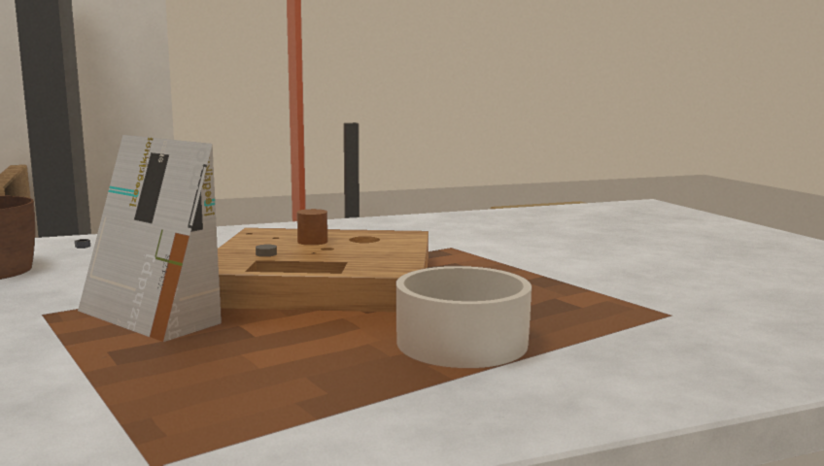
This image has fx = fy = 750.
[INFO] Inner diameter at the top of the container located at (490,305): 8 centimetres
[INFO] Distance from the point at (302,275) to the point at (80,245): 31 centimetres
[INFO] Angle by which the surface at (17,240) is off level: 84°
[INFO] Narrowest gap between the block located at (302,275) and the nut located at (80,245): 16 centimetres
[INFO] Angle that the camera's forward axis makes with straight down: 78°
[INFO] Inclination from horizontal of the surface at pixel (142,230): 70°
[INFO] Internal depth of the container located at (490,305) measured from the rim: 3 centimetres
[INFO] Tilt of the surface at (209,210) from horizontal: 90°
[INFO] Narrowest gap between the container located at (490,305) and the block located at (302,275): 2 centimetres
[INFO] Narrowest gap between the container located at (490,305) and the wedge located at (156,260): 12 centimetres
